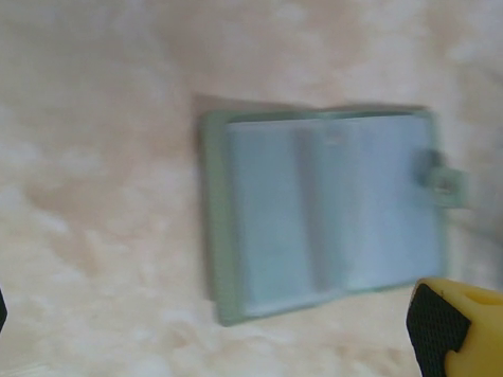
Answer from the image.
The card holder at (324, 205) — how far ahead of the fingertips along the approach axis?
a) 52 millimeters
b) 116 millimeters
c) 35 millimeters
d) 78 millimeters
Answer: b
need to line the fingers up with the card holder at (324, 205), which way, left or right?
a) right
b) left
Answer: a
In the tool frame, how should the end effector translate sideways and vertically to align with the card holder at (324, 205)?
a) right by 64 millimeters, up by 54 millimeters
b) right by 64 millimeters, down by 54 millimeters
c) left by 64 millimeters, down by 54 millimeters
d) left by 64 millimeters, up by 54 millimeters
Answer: b
